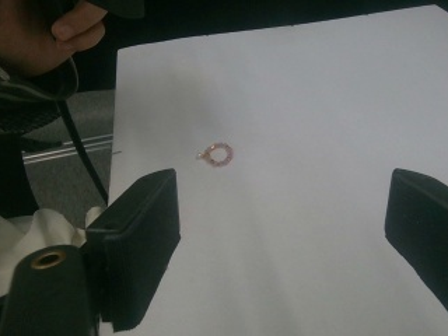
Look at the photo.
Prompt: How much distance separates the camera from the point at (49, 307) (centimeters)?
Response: Close to 5.1 centimeters.

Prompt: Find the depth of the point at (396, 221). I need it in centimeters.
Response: 8.8 centimeters from the camera.

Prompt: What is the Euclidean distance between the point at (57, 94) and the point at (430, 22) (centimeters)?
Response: Around 51.4 centimeters, point to point.

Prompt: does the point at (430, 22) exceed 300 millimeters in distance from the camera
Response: Yes

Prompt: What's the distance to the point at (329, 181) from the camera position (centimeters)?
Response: It's 25.3 centimeters away.

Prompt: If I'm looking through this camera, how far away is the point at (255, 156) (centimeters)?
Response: Approximately 27.9 centimeters.

